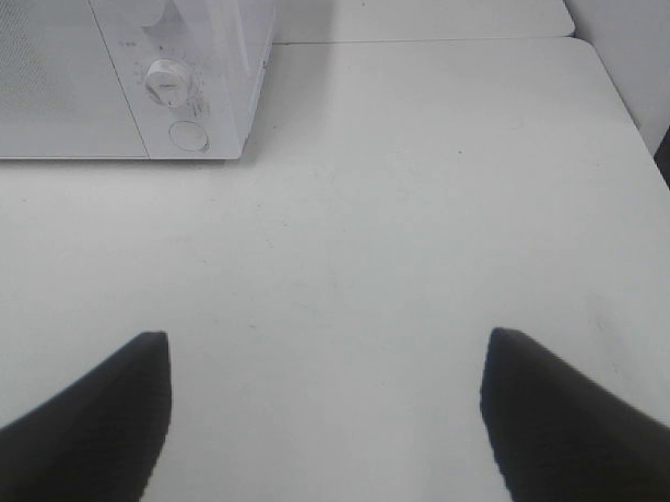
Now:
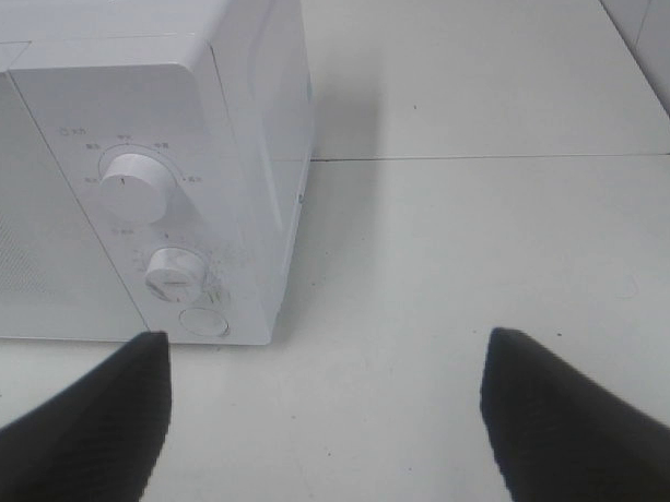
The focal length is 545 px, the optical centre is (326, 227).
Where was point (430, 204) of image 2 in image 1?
[371, 73]
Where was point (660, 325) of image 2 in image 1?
[537, 146]
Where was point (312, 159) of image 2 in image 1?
[274, 41]
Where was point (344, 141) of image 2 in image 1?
[303, 29]
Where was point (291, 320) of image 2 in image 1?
[257, 149]
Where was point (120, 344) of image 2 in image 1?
[119, 167]
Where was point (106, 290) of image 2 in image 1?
[111, 105]
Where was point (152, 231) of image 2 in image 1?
[150, 43]
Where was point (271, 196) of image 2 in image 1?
[240, 38]
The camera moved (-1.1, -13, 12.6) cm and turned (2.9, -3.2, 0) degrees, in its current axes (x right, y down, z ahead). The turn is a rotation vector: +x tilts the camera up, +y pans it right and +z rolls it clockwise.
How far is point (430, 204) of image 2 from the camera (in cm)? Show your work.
Match in image 1: (371, 73)
Lens distortion: small
Corrected for the turn = (371, 73) rotated by (-2.9, 3.2, 0) degrees = (401, 102)
Parallax in y = 102 − 204 = -102 px
Pixels from centre = 102 − 227 = -125 px
Depth = (focal length × move down − pixels from centre × move ahead) / parallax = (545 × (-13) − (-125) × 12.6) / (-102) = (-7085 − (-1575)) / (-102) = -5510 / (-102) = 54.0 cm
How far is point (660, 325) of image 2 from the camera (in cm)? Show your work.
Match in image 1: (537, 146)
Lens distortion: small
Corrected for the turn = (537, 146) rotated by (-2.9, 3.2, 0) degrees = (571, 172)
Parallax in y = 172 − 325 = -153 px
Pixels from centre = 172 − 227 = -55 px
Depth = (focal length × move down − pixels from centre × move ahead) / parallax = (545 × (-13) − (-55) × 12.6) / (-153) = (-7085 − (-693)) / (-153) = -6392 / (-153) = 41.8 cm
